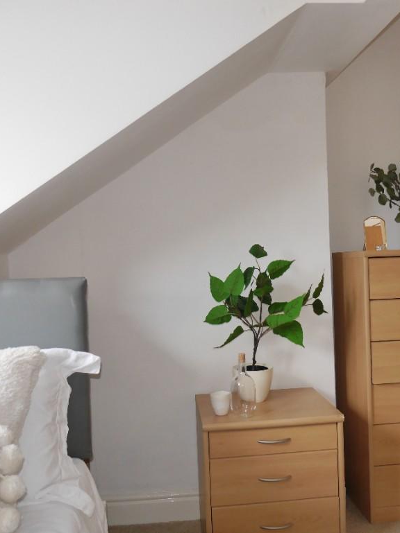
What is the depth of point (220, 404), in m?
2.048
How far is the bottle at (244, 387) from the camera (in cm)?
207.5
